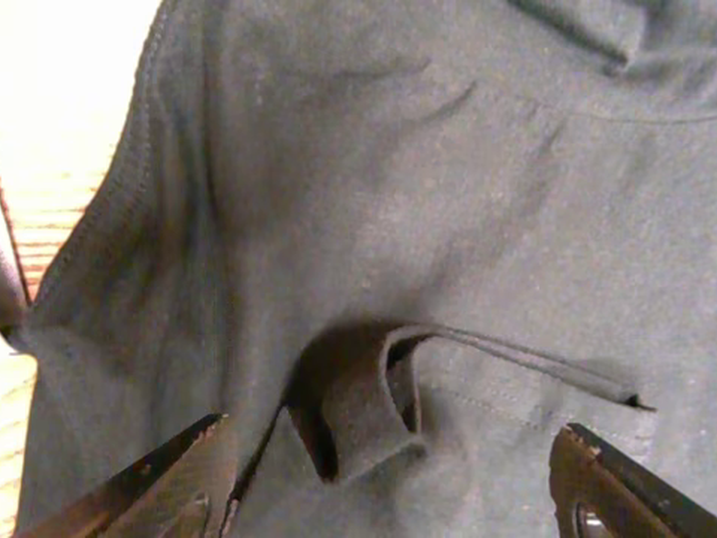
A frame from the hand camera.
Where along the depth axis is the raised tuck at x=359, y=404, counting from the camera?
0.153 m.
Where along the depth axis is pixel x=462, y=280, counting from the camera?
0.169 m.
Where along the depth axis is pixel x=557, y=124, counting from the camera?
0.165 m.
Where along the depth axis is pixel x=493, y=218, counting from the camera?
0.167 m.
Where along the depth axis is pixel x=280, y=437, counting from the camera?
0.168 m.
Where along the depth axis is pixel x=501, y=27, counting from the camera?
0.159 m.
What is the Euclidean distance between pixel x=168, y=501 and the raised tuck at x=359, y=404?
0.087 m.
